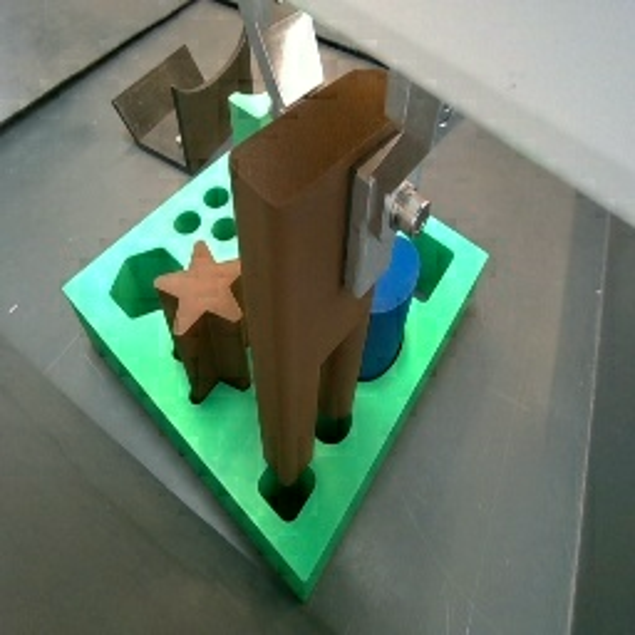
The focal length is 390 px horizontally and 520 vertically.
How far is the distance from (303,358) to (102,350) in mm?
209

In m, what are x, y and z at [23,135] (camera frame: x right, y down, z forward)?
(-0.336, -0.163, 0.451)

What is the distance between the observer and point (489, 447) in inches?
11.11

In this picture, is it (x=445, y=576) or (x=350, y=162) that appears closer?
(x=350, y=162)

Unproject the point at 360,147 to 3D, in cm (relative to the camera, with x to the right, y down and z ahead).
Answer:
(1.5, -3.8, 11.3)

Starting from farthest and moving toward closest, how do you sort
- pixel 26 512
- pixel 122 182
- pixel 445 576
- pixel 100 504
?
pixel 122 182 > pixel 445 576 > pixel 100 504 > pixel 26 512

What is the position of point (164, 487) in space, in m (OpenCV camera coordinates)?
(-0.095, 0.082, 0.254)

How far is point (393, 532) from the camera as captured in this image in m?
0.253

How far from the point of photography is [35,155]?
1.424ft

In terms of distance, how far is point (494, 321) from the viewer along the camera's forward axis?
0.337m

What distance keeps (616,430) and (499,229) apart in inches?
7.01

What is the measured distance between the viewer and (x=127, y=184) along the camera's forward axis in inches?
16.25

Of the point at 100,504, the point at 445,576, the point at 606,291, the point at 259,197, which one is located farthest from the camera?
the point at 606,291

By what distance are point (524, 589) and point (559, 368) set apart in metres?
0.142

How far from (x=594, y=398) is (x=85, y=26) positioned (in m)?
0.659

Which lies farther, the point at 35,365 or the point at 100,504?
the point at 35,365

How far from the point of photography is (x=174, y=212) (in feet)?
1.050

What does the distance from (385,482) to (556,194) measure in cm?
32.6

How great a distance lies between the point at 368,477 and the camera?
0.767ft

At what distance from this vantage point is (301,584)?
0.661 feet

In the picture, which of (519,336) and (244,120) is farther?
(519,336)

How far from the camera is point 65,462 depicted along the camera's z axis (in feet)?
0.757

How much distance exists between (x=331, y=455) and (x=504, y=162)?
364 mm
